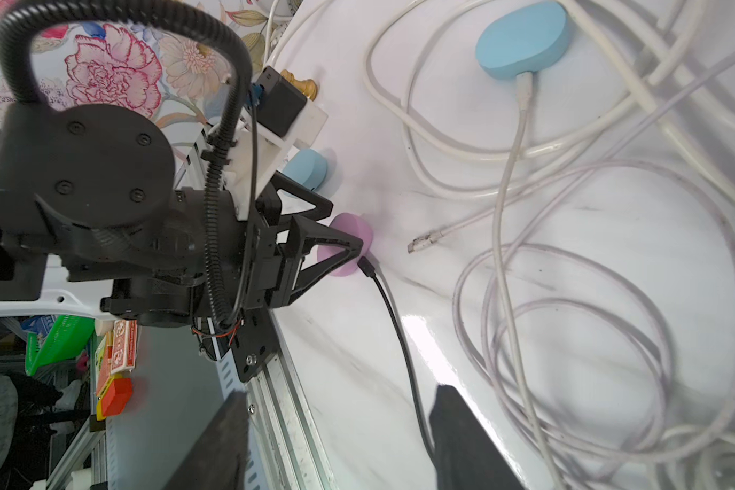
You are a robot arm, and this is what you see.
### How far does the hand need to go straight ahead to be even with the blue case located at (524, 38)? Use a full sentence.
The forward offset of the blue case from the gripper's fingertips along the gripper's axis is 21.9 centimetres.

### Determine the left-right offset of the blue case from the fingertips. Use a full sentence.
The side-to-side move that centers the gripper on the blue case is 13.8 centimetres to the right.

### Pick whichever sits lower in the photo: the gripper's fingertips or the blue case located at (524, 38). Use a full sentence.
The gripper's fingertips are lower in the photo.

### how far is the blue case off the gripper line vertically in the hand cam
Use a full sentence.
For the arm to point straight at the blue case, its up/down shift in the gripper's own frame is 7.8 centimetres up.

